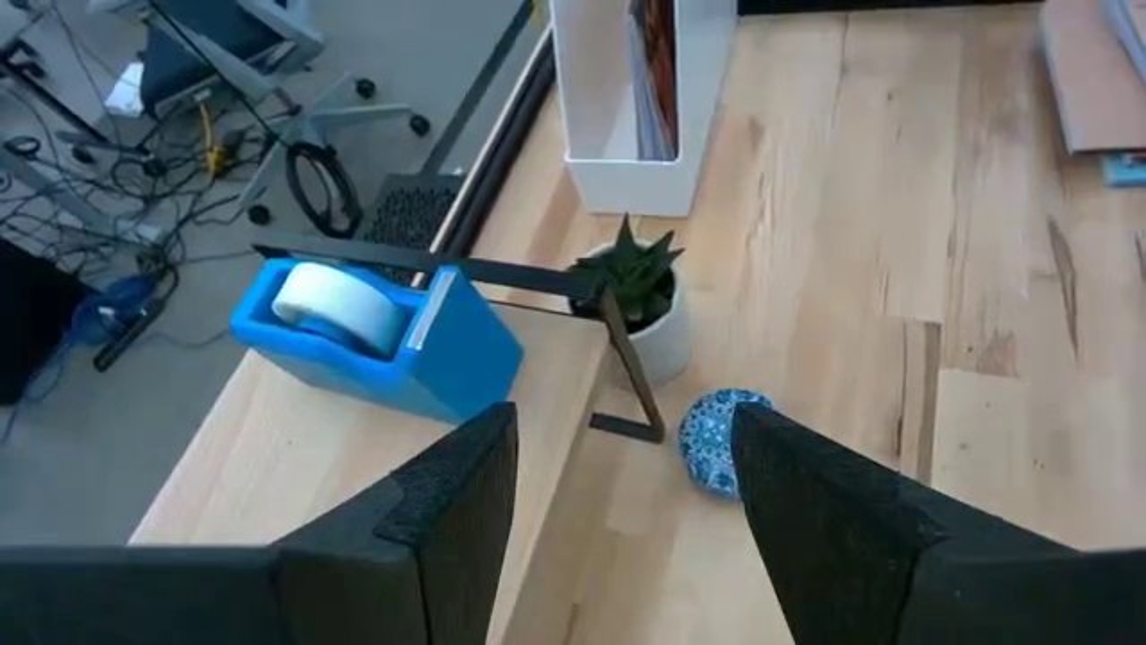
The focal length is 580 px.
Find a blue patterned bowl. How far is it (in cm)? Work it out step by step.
Location: (713, 439)
Edge pixels: (699, 486), (736, 388)
Apparent size = √((736 - 699)² + (486 - 388)²) = 105 px
Real size ≈ 6.1 cm
Depth = focal length · real size / apparent size = 580 · 6.1 / 105 = 33.7 cm
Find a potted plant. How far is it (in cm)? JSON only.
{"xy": [636, 305], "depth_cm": 34.0}
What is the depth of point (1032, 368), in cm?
34.1
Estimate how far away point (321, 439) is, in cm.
27.0
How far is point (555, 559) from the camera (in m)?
0.36
